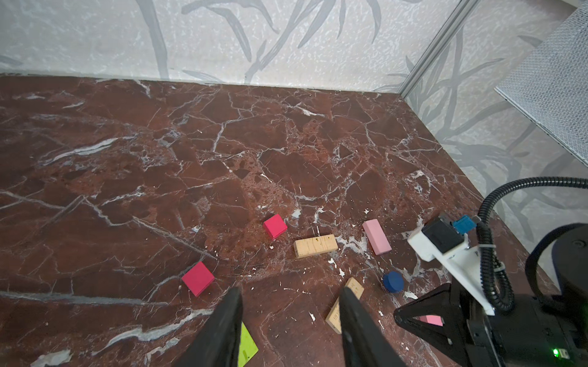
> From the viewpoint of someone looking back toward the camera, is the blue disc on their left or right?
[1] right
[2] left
[2]
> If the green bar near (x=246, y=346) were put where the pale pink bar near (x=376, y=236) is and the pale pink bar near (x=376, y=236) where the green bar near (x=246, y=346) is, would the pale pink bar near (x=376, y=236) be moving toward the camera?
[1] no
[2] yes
[2]
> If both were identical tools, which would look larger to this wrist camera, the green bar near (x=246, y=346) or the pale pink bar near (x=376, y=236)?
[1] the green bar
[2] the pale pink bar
[1]
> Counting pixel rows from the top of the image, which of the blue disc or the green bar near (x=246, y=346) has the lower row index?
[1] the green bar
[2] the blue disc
[2]
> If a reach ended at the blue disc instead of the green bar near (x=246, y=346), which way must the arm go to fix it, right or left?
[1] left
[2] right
[1]
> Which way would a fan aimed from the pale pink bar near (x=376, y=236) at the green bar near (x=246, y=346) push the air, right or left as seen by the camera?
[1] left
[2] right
[1]
